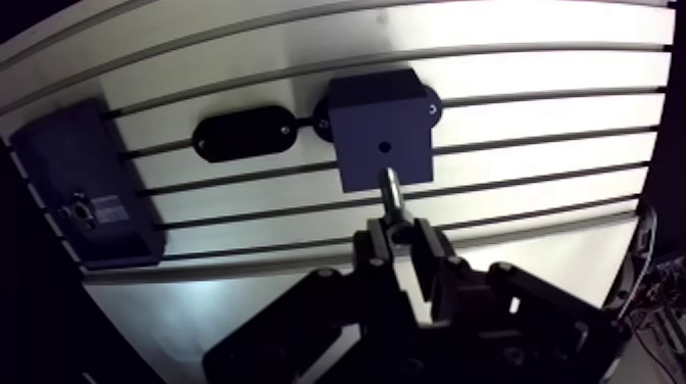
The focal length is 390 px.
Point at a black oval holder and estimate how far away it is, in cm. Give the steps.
Location: (242, 136)
Edge pixels: (241, 112), (248, 156)
Apparent span = √((248 - 241)² + (156 - 112)²) = 45 px
Physical span ≈ 4.2 cm
Distance from the camera = focal length · physical span / apparent span = 390 · 4.2 / 45 = 36.4 cm
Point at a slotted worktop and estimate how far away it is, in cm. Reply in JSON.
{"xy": [530, 62], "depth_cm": 31.4}
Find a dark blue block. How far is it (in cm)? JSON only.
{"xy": [380, 116], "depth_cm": 27.9}
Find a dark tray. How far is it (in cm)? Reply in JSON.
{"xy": [86, 174], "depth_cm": 38.8}
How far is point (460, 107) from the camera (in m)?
0.346
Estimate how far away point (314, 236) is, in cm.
44.0
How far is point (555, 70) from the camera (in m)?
0.316
